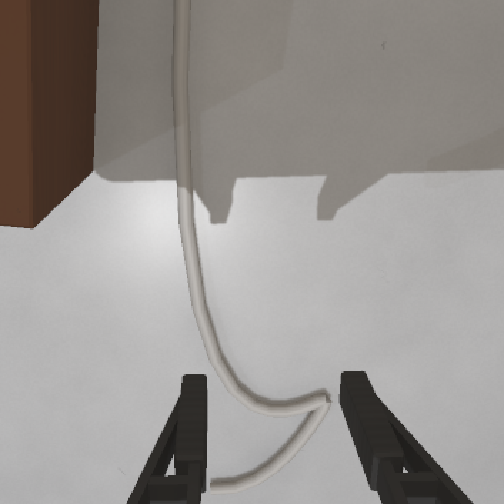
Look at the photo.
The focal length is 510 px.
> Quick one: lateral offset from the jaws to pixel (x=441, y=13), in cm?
right by 4.8
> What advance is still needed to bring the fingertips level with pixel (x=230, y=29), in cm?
6.5
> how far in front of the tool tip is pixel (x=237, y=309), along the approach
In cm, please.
6.4
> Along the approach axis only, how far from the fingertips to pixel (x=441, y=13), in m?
0.065
